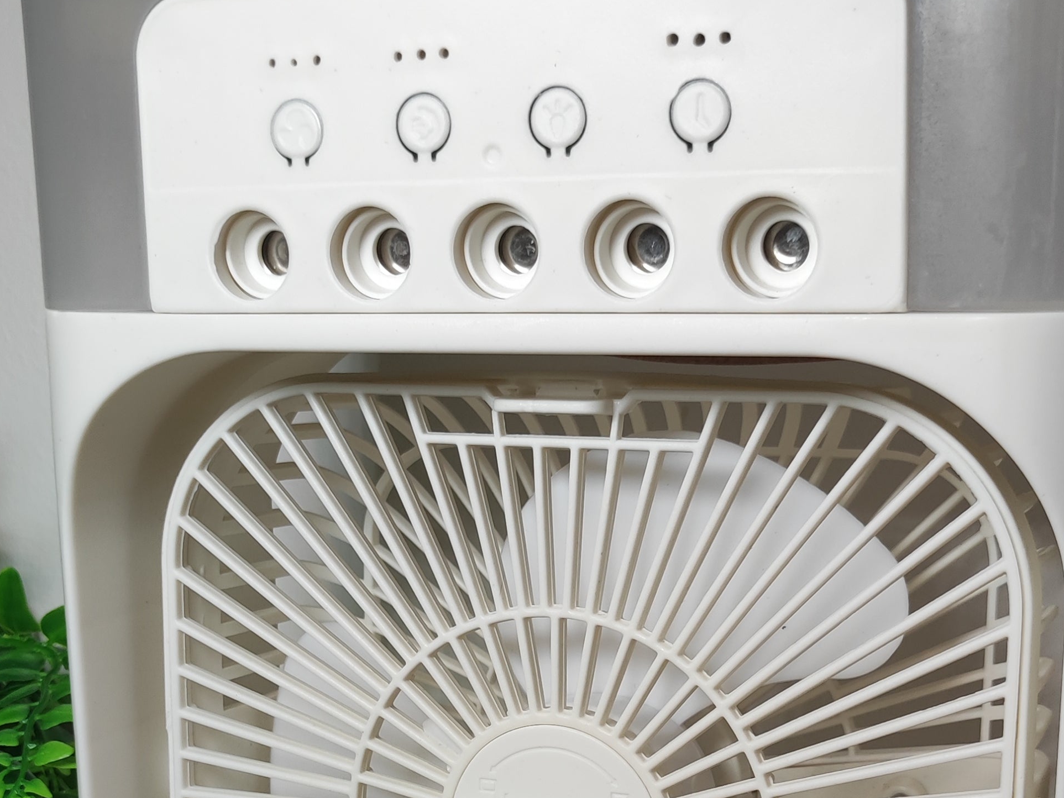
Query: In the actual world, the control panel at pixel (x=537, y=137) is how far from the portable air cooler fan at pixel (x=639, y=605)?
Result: 7 cm
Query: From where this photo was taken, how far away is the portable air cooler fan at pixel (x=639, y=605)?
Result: 36 cm
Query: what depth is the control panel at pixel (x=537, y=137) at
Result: 34 cm
